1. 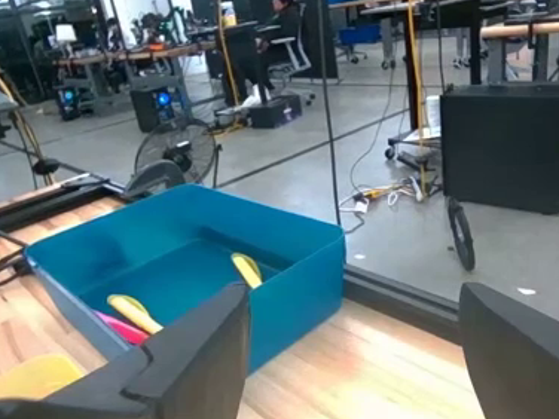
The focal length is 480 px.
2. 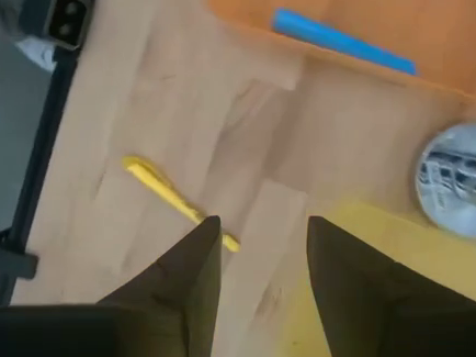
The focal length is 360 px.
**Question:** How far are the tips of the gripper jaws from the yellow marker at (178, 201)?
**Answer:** 9.1 inches.

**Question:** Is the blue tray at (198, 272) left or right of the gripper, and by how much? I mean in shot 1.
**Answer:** Left by 5.1 inches.

